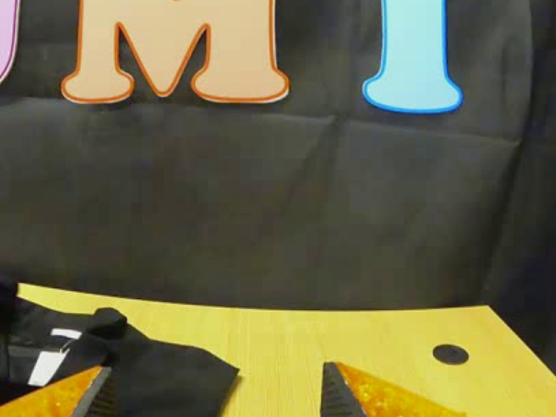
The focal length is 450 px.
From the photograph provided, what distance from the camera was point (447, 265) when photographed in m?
0.777

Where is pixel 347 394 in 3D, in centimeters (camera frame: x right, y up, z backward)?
(2.3, -6.2, -12.3)

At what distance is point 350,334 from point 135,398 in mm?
340

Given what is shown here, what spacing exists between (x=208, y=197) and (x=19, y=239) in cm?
35.9

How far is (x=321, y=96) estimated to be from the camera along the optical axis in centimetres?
68.4

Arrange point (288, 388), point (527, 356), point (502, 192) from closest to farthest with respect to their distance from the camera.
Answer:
1. point (288, 388)
2. point (527, 356)
3. point (502, 192)

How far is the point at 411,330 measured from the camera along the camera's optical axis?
0.660 meters

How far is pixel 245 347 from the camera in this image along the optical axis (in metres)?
0.576

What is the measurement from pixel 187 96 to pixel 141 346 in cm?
42.4

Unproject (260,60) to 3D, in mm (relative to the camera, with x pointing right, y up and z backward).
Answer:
(-22, 259, -663)

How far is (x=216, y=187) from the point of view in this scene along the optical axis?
2.323 feet

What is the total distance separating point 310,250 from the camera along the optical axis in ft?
2.441

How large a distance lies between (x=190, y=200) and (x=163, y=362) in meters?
0.313

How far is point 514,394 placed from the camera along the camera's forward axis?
0.488 meters

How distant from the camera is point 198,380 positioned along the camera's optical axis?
47.1cm

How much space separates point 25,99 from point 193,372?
22.13 inches

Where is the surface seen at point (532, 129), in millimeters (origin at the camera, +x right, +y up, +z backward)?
(469, 161, -719)

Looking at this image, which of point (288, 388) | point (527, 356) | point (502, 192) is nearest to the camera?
point (288, 388)

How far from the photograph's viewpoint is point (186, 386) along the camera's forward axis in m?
0.456

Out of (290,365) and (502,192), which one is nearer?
(290,365)

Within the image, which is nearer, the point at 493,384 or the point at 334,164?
the point at 493,384

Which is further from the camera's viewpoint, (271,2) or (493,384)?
(271,2)

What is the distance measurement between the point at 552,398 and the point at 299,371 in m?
0.359
